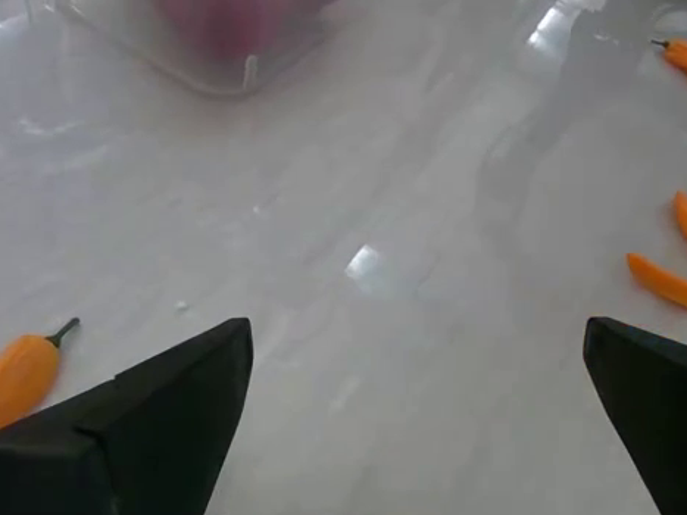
Comparing the orange pepper located at (0,384) and the point at (384,175), the smaller distance from the camera belongs to the orange pepper located at (0,384).
Between the point at (521,459) and the point at (203,398), the one that lies farther from the camera is the point at (521,459).
The orange pepper located at (0,384) lies at a distance from the point at (462,19) of about 349 mm.
Of the point at (339,347) and the point at (384,234), nearest the camera position is the point at (339,347).
